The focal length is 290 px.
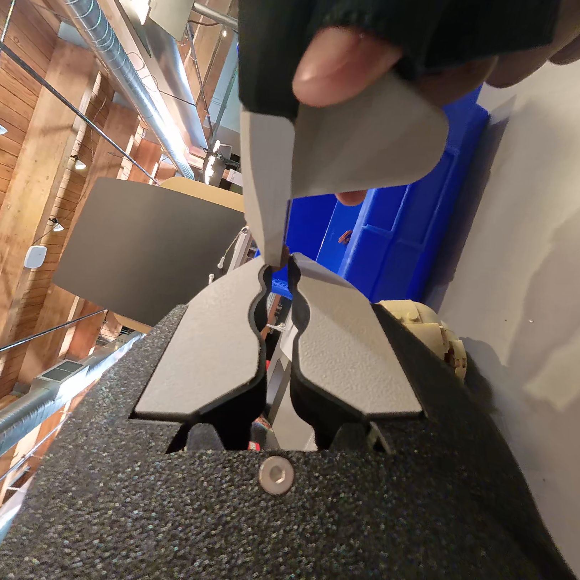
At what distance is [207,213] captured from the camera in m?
0.599

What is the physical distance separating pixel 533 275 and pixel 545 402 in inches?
2.58

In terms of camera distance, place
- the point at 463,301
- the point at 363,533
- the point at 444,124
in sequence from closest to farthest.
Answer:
the point at 363,533 → the point at 444,124 → the point at 463,301

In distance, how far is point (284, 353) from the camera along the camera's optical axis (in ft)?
1.888

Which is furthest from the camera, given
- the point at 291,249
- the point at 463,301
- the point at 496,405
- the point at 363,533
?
the point at 291,249

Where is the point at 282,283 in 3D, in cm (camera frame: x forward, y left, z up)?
(32.3, 1.0, 0.9)

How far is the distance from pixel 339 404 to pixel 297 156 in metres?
0.070

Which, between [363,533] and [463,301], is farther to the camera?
[463,301]

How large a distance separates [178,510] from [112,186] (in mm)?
785

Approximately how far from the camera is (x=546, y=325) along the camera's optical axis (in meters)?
0.147

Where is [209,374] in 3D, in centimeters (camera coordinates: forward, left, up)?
(7.2, 2.1, -2.1)

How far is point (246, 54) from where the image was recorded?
0.214 ft

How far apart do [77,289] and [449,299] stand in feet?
2.387

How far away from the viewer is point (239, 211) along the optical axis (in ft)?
1.958

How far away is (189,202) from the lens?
1.982ft

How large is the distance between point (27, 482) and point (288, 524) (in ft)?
23.568

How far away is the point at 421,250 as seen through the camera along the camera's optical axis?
216mm

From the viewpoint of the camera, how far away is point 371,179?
0.296 feet

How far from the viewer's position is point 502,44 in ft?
0.219

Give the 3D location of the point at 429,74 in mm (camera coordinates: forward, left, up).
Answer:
(91, -44, 69)

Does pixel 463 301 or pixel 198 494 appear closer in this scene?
pixel 198 494

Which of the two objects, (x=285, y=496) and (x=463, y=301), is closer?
(x=285, y=496)
